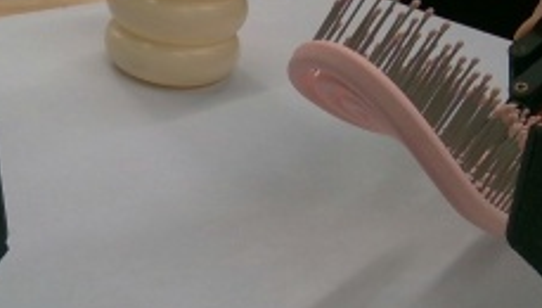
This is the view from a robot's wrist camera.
depth from camera for the point at 105,152
1: 15.8 centimetres
2: 8.8 centimetres
3: 51.9 centimetres
4: 28.7 centimetres
4
Estimate, in the real 3D scene, the distance from the point at 410,268 to the point at 370,185.
1: 6.5 centimetres
2: 11.9 centimetres
1
how far between the point at 363,190 and the point at 199,235
1: 21.0 centimetres
2: 40.7 centimetres
3: 10.8 centimetres
4: 79.0 centimetres
3
